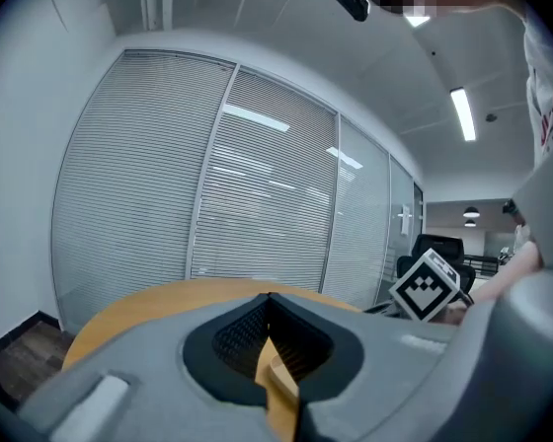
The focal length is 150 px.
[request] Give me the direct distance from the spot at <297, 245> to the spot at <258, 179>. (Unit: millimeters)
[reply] about 582mm
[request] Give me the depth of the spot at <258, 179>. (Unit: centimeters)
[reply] about 101cm
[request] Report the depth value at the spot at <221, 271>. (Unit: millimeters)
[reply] about 910mm
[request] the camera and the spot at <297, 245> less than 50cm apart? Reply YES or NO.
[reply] NO
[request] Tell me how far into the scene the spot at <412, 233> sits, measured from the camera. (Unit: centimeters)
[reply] about 222cm
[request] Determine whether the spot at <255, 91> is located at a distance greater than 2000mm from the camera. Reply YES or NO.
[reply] NO
